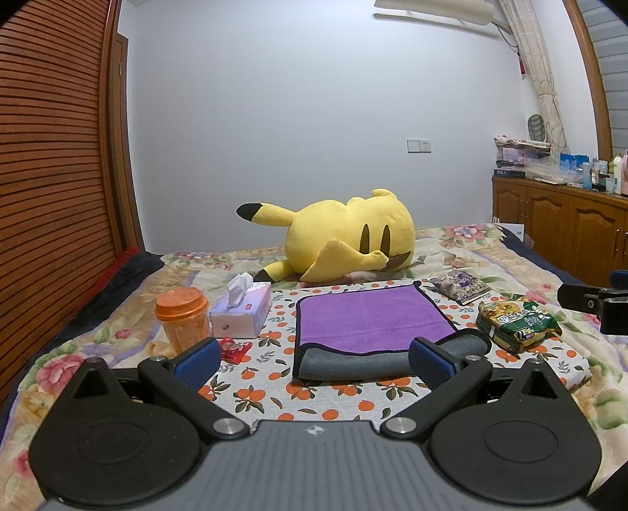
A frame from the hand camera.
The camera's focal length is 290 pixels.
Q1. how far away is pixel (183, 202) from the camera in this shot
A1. 182.9 centimetres

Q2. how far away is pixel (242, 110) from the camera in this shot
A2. 164.8 centimetres

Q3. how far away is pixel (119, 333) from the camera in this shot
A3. 54.8 centimetres

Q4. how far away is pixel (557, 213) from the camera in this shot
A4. 119.5 centimetres

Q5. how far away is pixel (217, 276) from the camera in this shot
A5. 93.8 centimetres

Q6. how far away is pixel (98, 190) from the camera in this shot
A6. 75.1 centimetres

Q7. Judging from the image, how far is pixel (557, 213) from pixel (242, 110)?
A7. 202.5 centimetres

